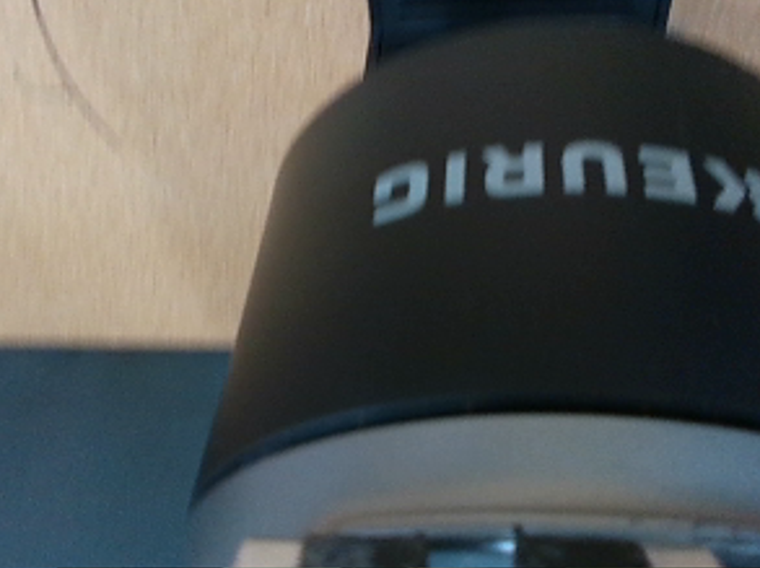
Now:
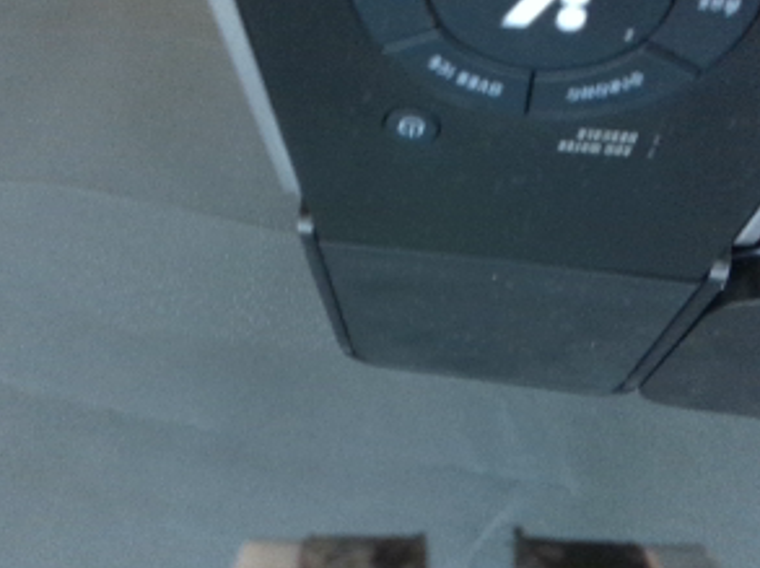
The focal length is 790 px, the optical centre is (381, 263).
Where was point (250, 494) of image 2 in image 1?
out of view
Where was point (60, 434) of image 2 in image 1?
out of view
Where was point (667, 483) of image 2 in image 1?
out of view
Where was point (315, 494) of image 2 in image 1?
out of view
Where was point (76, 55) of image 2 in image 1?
[46, 466]
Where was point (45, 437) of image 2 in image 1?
out of view
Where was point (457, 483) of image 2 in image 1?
out of view
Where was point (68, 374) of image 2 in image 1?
out of view
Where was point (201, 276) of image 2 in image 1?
out of view
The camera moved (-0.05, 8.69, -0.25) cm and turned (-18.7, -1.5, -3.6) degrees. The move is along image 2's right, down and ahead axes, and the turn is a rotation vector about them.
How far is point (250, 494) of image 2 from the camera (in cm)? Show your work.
Match in image 1: out of view, so can't triangulate
Estimated depth ~ 42.3 cm
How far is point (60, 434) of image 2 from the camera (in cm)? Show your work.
Match in image 1: out of view, so can't triangulate
Estimated depth ~ 43.5 cm
